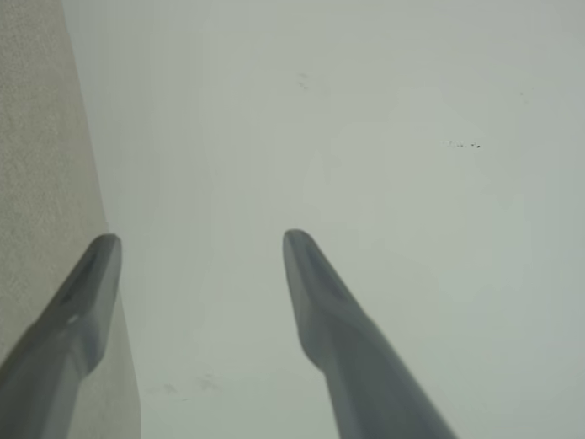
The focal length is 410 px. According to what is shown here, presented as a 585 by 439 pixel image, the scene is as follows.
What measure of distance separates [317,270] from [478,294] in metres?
0.833

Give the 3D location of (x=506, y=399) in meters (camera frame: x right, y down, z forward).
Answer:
(0.451, 0.384, 0.959)

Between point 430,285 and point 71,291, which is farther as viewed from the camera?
point 430,285

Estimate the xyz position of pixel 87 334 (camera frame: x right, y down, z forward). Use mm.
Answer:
(-40, 23, 77)

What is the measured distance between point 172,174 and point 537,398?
0.901 meters

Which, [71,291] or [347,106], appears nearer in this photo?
[71,291]

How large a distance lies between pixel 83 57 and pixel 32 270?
1.245ft

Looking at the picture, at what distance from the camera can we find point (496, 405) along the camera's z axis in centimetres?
96.7

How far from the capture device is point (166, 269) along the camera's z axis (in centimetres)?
72.6

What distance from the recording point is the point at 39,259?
0.808ft

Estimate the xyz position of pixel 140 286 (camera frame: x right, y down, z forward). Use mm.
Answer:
(-281, 125, 741)

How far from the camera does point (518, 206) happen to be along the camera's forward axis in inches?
29.02

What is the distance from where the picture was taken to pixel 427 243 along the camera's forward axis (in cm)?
76.0

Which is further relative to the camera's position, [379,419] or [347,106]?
[347,106]

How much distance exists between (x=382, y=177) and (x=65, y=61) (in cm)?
49.8

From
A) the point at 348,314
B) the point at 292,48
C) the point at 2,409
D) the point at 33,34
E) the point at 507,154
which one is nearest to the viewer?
the point at 2,409

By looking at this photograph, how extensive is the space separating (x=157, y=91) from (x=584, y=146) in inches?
25.08

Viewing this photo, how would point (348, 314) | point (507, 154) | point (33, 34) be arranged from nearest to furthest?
point (348, 314) → point (33, 34) → point (507, 154)

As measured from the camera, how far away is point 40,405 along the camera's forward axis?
0.196ft

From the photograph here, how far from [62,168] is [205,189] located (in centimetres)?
36.1

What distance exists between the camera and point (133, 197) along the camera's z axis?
2.078 feet

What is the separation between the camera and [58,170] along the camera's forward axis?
0.907 ft

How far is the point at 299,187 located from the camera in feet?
2.177
